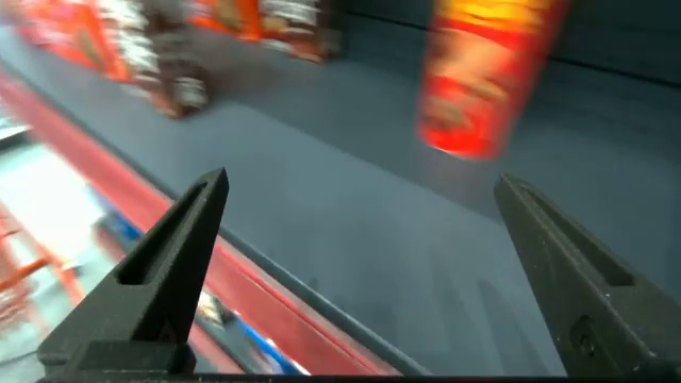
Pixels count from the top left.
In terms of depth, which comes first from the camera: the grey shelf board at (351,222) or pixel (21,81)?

The grey shelf board at (351,222).

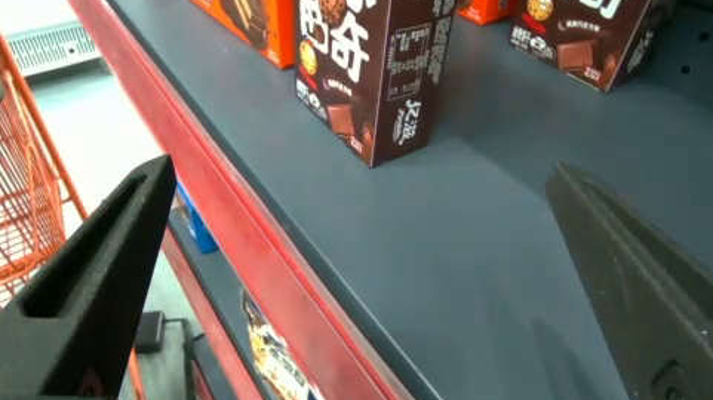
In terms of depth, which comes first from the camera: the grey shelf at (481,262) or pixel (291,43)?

The grey shelf at (481,262).

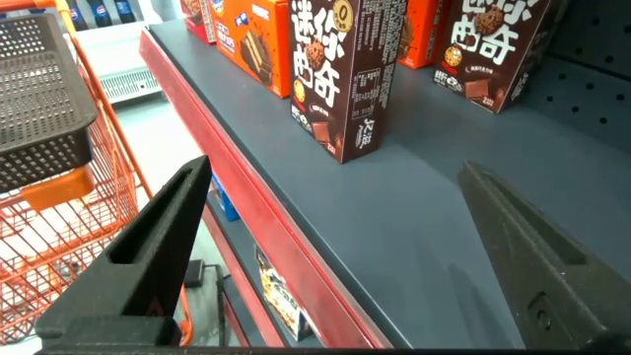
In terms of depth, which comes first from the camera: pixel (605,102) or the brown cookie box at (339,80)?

The brown cookie box at (339,80).

